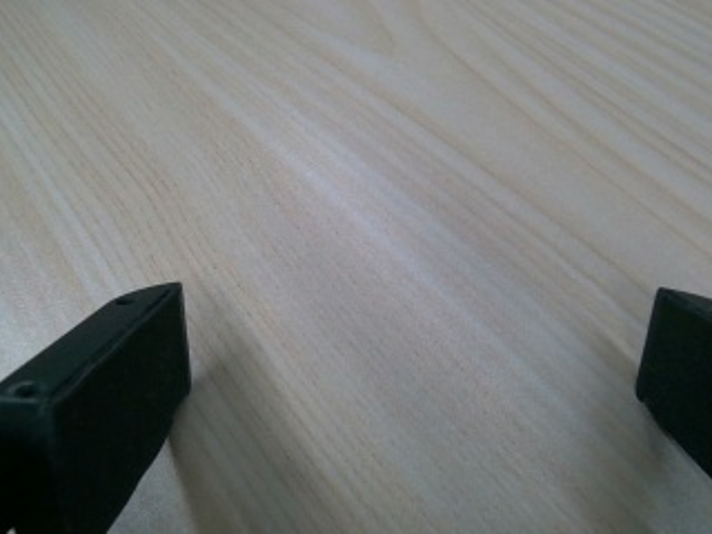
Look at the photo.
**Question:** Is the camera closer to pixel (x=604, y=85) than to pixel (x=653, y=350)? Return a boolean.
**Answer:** False

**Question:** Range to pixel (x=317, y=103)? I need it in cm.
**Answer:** 13.4 cm.

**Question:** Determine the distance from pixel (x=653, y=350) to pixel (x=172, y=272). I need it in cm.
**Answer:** 9.8 cm.

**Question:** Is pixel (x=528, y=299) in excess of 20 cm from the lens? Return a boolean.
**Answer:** False

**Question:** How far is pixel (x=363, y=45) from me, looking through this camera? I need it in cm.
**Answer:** 14.4 cm.

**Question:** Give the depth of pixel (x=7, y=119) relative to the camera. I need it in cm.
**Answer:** 13.5 cm.

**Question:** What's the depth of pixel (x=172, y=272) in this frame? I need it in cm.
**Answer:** 11.2 cm.

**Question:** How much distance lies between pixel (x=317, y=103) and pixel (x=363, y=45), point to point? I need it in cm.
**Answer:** 2.7 cm.

